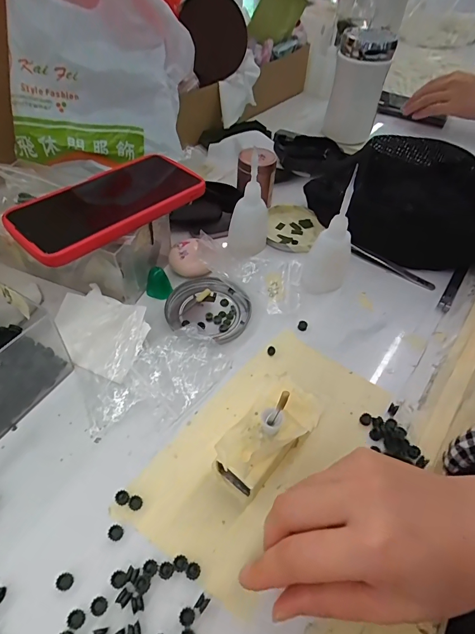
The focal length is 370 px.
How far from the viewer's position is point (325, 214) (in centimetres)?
42.8

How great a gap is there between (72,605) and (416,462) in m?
0.24

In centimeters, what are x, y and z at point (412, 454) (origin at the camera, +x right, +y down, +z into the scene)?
(12.9, 10.1, 27.6)

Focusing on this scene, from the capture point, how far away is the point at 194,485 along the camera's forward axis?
259 mm

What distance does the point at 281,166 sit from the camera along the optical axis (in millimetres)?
507

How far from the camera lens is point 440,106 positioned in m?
0.60

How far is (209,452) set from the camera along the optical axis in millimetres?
275

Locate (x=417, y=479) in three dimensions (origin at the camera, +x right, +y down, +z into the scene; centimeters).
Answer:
(9.9, 9.0, 20.6)

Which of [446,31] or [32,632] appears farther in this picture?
[446,31]

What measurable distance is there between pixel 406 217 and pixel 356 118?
37.6 centimetres

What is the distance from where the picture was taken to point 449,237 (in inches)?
14.50

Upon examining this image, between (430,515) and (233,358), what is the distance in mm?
184

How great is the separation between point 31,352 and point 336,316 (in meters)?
0.27

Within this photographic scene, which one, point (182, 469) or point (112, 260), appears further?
point (112, 260)

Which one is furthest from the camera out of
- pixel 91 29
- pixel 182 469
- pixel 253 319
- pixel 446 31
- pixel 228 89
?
pixel 446 31

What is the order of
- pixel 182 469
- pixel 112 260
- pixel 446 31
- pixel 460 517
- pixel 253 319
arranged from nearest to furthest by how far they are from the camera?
pixel 460 517
pixel 182 469
pixel 112 260
pixel 253 319
pixel 446 31

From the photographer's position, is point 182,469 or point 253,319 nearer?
point 182,469

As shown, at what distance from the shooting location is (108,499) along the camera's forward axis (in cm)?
25.1

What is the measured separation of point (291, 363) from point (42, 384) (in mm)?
203

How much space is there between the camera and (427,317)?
1.213 ft

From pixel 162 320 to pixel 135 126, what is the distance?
259 mm

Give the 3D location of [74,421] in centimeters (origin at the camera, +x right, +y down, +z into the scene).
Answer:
(-12.5, 7.9, 28.4)

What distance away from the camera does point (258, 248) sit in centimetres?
42.5
